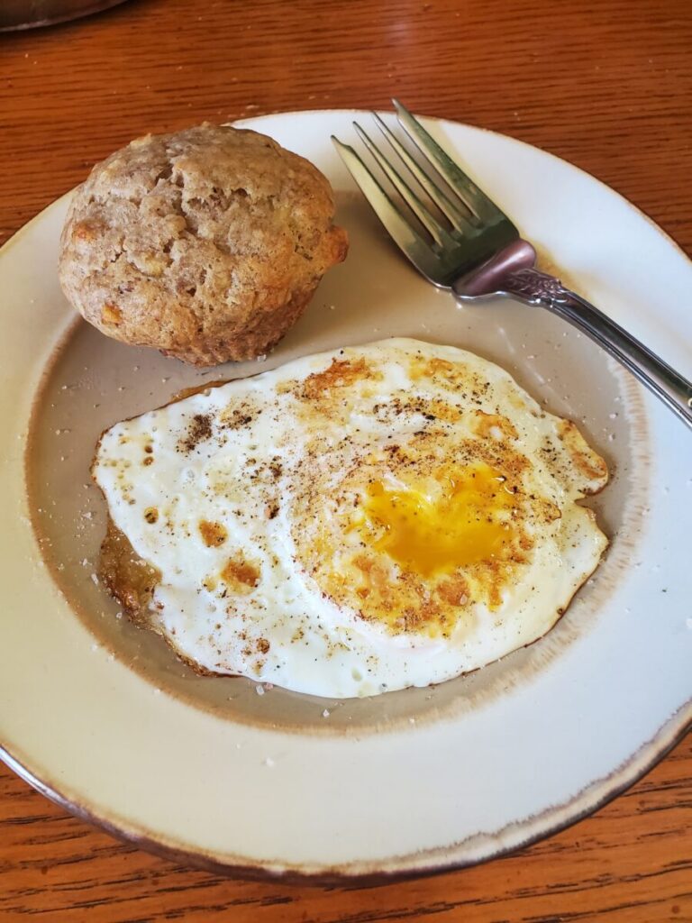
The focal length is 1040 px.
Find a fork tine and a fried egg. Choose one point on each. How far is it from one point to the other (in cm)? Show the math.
Fork tine: at (388, 213), depth ≈ 29.4 cm
Fried egg: at (350, 520), depth ≈ 25.0 cm
Offset in the image plane ≈ 8.5 cm
Depth offset = 29.4 - 25.0 = 4.4 cm
Straight-line distance = √(offset in the image plane² + depth offset²) = √(8.5² + 4.4²) = 9.6 cm
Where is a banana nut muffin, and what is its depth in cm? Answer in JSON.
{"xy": [198, 242], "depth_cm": 25.0}
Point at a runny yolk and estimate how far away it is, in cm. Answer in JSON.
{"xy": [442, 522], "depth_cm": 24.8}
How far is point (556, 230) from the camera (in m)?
0.292
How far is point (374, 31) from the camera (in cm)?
34.3
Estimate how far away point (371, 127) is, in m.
0.304
